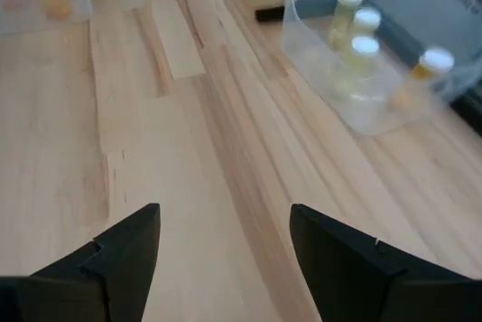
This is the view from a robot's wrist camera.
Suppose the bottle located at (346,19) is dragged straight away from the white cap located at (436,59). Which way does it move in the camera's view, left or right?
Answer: left
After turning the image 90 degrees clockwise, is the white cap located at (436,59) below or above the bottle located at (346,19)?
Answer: below
